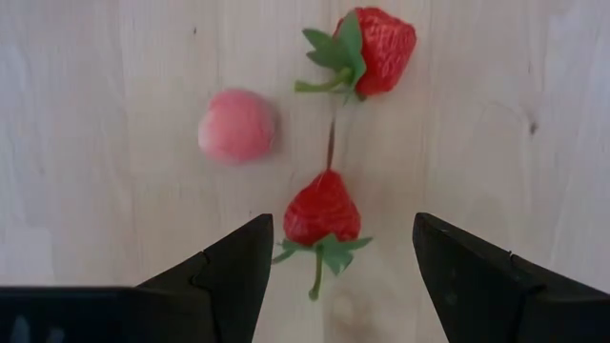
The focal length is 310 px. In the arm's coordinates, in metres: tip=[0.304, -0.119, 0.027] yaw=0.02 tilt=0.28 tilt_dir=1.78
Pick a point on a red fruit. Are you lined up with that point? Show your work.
Red fruit: pixel (322, 213)
Going straight down, the gripper lands at: (336, 227)
Offset right in the image ≈ -0.005 m
Offset up in the image ≈ 0.005 m
Image right, in the arm's axes = (cos(yaw), sin(yaw)) = (cos(0.02), sin(0.02)) = (1.000, 0.020)
Image up, in the arm's axes = (-sin(yaw), cos(yaw)) = (-0.020, 1.000)
Move = offset right × image right + offset up × image up = -0.005 × (1.000, 0.020) + 0.005 × (-0.020, 1.000) = (-0.005, 0.005) m
Goal = tip + move = (0.304, -0.119) + (-0.005, 0.005) = (0.299, -0.114) m
Length of the move = √((-0.005)² + 0.005²) = 0.007 m
Lined up (within 0.02 m)? 0.007 < 0.02, so yes
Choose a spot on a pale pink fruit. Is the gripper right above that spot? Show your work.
Pale pink fruit: pixel (235, 124)
Going straight down, the gripper lands at: (336, 227)
Offset right in the image ≈ -0.036 m
Offset up in the image ≈ 0.038 m
Image right, in the arm's axes = (cos(yaw), sin(yaw)) = (cos(0.02), sin(0.02)) = (1.000, 0.020)
Image up, in the arm's axes = (-sin(yaw), cos(yaw)) = (-0.020, 1.000)
Move = offset right × image right + offset up × image up = -0.036 × (1.000, 0.020) + 0.038 × (-0.020, 1.000) = (-0.037, 0.037) m
Goal = tip + move = (0.304, -0.119) + (-0.037, 0.037) = (0.267, -0.082) m
Length of the move = √((-0.037)² + 0.037²) = 0.052 m
Lined up (within 0.02 m)? 0.052 ≥ 0.02, so no
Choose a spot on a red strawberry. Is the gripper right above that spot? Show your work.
Red strawberry: pixel (367, 50)
Going straight down, the gripper lands at: (336, 227)
Offset right in the image ≈ 0.010 m
Offset up in the image ≈ 0.062 m
Image right, in the arm's axes = (cos(yaw), sin(yaw)) = (cos(0.02), sin(0.02)) = (1.000, 0.020)
Image up, in the arm's axes = (-sin(yaw), cos(yaw)) = (-0.020, 1.000)
Move = offset right × image right + offset up × image up = 0.010 × (1.000, 0.020) + 0.062 × (-0.020, 1.000) = (0.009, 0.062) m
Goal = tip + move = (0.304, -0.119) + (0.009, 0.062) = (0.313, -0.057) m
Length of the move = √(0.009² + 0.062²) = 0.063 m
Lined up (within 0.02 m)? 0.063 ≥ 0.02, so no
